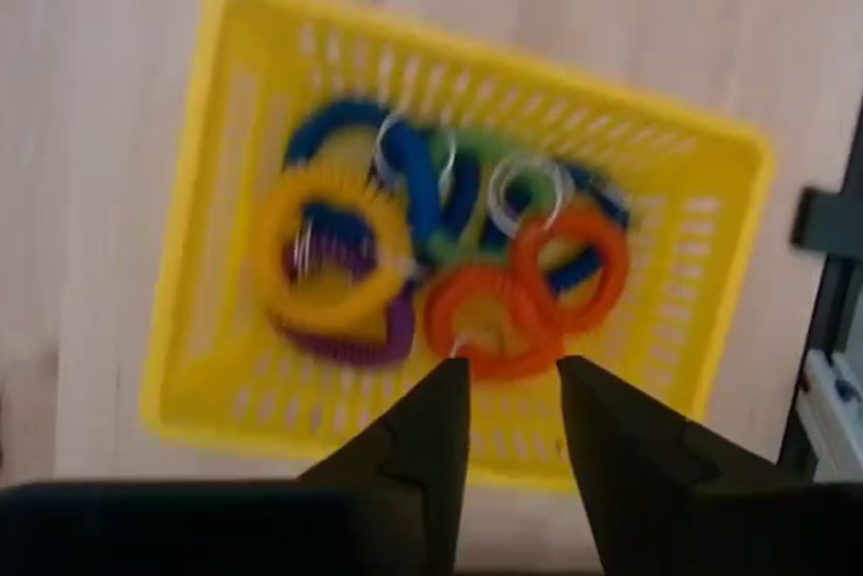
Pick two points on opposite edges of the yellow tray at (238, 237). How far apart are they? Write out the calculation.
Actual span ~ 15.1 cm
Edges: (171, 205), (735, 296)
Span in pixels = sqrt((735 - 171)**2 + (296 - 205)**2) = 571 px
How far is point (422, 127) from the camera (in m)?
0.17
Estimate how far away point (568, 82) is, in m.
0.13
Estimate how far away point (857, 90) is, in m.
0.21
